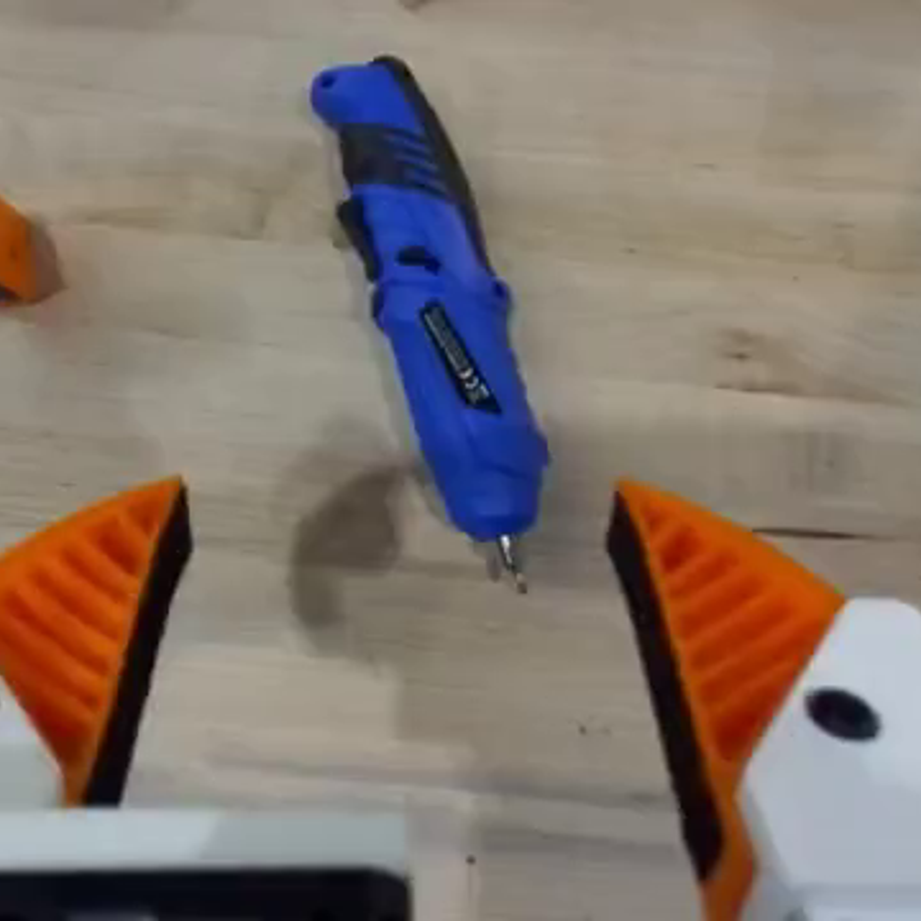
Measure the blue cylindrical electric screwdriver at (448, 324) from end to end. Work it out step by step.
True span ~ 19.8 cm
Edges: (356, 65), (522, 530)
Span in the image = sqrt((522 - 356)**2 + (530 - 65)**2) = 494 px
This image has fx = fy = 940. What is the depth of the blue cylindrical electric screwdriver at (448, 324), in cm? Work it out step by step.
Depth = focal length * true span / span in the image = 940 * 19.8 / 494 = 37.7 cm
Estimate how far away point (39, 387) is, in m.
0.41
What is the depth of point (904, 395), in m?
0.40
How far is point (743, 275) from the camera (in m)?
0.41
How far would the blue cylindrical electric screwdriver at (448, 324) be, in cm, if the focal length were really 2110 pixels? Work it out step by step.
Depth = focal length * true span / span in the image = 2110 * 19.8 / 494 = 84.6 cm
